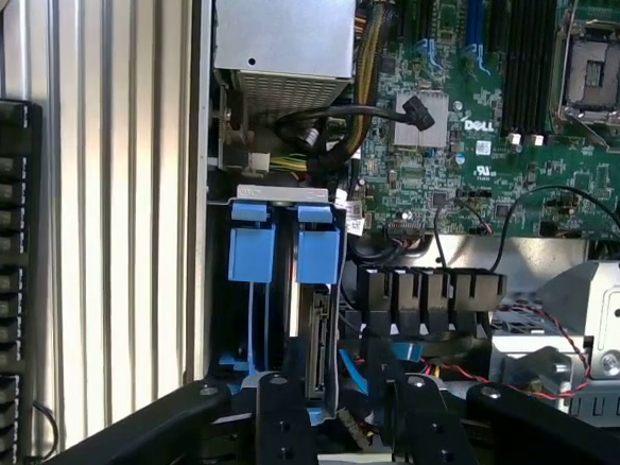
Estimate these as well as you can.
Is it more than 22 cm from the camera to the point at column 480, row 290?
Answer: yep
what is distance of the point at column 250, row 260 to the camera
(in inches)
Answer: around 8.1 in
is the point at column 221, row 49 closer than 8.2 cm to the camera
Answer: nope
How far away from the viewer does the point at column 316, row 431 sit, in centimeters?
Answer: around 22.3 cm
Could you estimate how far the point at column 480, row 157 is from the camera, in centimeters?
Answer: around 36.1 cm
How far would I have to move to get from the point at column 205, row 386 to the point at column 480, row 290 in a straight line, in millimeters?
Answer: around 236 mm
